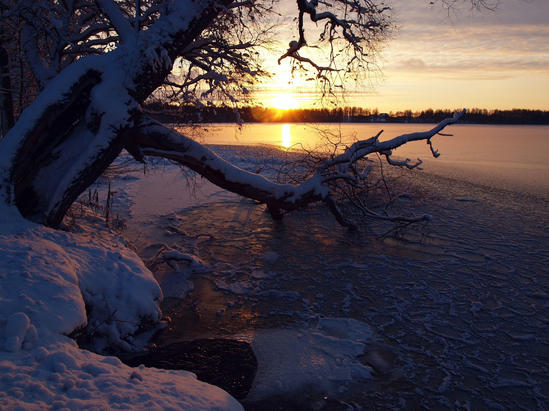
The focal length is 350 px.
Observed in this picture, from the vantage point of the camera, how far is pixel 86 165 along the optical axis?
4725 millimetres

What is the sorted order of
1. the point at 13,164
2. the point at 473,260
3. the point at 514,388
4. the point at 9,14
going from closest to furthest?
the point at 514,388 < the point at 13,164 < the point at 9,14 < the point at 473,260

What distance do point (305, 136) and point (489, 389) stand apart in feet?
81.3

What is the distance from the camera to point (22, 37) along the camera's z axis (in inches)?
262

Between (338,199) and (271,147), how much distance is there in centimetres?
1500

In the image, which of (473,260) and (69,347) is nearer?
(69,347)

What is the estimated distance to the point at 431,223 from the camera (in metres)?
9.15

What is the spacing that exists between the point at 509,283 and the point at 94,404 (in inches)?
250

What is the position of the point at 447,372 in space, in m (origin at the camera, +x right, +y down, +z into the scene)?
(1.90, 1.84, 3.88)

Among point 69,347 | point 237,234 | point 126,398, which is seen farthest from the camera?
point 237,234

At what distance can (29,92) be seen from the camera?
6934 millimetres

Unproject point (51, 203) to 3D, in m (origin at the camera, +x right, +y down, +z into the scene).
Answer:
(-2.98, -0.03, 4.68)

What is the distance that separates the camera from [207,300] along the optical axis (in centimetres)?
530

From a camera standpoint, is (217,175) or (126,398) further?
(217,175)

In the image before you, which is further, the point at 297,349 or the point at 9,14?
the point at 9,14

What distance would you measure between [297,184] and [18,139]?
593cm

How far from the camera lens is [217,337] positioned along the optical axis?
14.4 feet

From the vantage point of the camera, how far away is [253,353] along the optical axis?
13.4 ft

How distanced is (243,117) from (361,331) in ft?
25.9

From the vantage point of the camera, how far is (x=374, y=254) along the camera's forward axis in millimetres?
7391

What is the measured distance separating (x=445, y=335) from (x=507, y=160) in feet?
59.1

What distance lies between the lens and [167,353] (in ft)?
13.2

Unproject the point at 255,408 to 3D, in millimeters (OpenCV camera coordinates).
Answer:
(-180, 1888, 3267)
